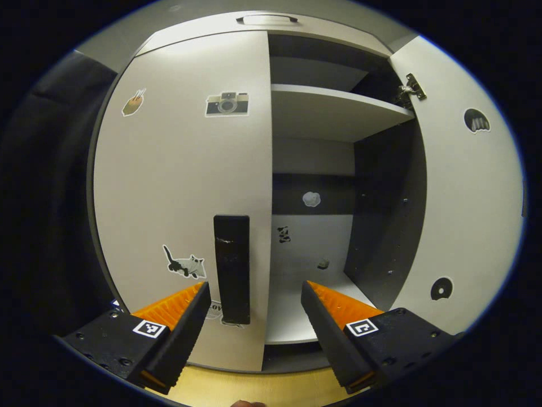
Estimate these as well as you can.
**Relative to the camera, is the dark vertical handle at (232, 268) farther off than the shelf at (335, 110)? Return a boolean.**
False

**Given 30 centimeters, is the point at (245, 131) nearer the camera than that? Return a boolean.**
True

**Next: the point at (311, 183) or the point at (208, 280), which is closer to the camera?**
The point at (208, 280).

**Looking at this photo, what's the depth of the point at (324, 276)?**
48.8 centimeters.

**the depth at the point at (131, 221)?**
16.7 centimeters.

